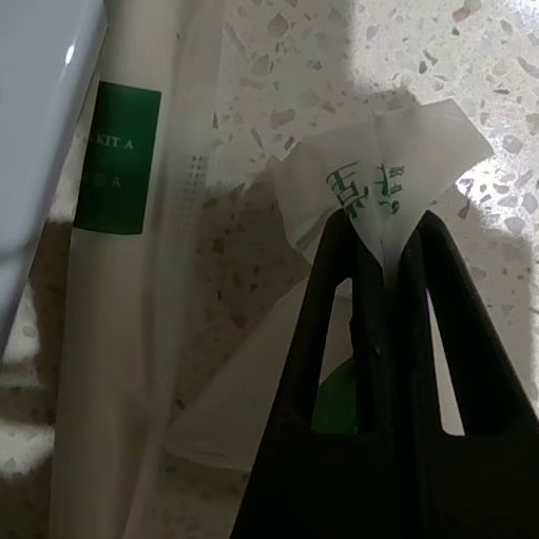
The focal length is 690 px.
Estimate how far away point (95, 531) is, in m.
0.15
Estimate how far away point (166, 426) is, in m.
0.16
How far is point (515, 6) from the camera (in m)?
0.15
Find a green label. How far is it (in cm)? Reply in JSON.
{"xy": [117, 165], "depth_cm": 12.7}
